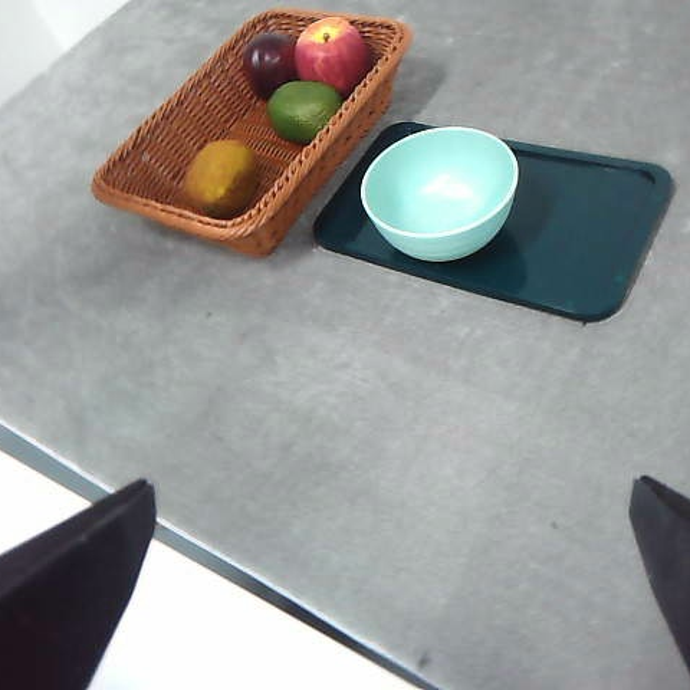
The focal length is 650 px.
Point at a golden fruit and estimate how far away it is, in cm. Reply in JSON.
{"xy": [223, 174], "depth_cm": 55.5}
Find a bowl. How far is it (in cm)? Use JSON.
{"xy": [442, 193], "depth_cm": 54.1}
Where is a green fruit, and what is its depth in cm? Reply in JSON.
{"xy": [302, 111], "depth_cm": 58.3}
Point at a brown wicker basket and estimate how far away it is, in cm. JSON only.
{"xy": [166, 180], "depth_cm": 61.7}
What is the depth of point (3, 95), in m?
0.817
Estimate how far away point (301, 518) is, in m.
0.420
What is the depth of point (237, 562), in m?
0.413
